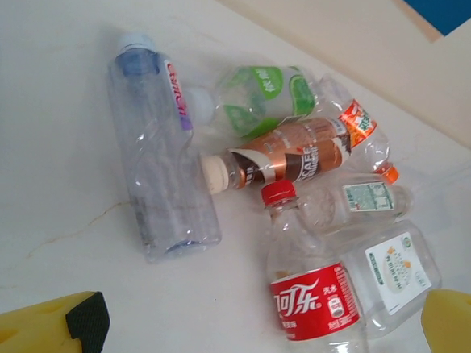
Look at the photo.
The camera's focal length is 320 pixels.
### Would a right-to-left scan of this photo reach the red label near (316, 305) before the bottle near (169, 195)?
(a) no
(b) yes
b

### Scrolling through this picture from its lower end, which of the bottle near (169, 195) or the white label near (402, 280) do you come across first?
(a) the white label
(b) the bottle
a

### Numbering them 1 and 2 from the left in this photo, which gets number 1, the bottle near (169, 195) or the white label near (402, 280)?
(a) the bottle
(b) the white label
a

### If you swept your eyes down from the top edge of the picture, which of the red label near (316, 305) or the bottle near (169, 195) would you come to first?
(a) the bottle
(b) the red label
a

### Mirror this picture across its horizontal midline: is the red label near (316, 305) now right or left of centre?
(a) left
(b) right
b

